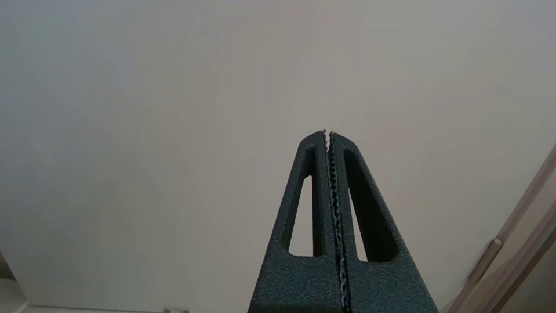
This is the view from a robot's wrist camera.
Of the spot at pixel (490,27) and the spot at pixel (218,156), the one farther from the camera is the spot at pixel (218,156).
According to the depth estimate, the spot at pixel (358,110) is 51 cm from the camera.
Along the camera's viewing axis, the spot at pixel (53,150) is 56 cm out.
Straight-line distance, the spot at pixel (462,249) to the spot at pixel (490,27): 42 cm.
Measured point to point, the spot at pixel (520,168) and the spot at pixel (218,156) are 47 cm apart.
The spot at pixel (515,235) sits 63 cm from the camera.
